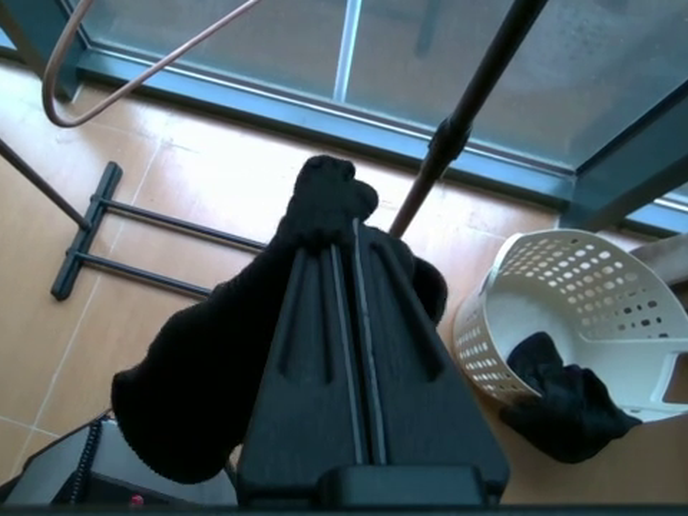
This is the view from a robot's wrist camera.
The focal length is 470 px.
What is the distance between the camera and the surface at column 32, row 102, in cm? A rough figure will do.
About 129 cm
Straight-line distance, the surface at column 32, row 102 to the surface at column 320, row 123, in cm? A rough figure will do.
About 86 cm
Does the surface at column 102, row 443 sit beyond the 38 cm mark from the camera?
Yes
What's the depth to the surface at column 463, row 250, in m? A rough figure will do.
About 1.33 m
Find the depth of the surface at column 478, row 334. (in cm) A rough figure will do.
About 98 cm
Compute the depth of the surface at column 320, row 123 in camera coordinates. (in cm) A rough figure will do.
About 137 cm
